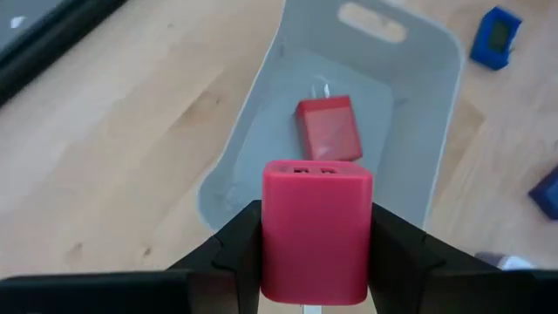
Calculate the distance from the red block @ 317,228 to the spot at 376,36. ~205 millimetres.
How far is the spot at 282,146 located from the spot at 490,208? ~213 millimetres.
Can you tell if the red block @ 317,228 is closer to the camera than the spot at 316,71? Yes.
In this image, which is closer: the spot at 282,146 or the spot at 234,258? The spot at 234,258.
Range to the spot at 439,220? ~264 millimetres.
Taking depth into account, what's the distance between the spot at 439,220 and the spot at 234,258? ~258 millimetres.
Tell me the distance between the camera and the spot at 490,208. ~273 millimetres.
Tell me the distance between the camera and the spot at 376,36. ~230 millimetres.
